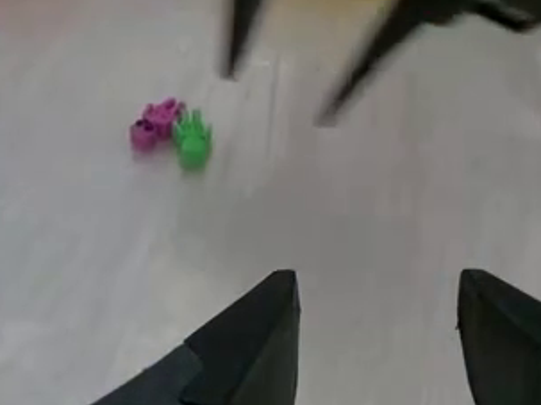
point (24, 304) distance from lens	215 mm
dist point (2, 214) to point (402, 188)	179 mm
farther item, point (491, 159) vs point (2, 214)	point (491, 159)
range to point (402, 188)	284 mm
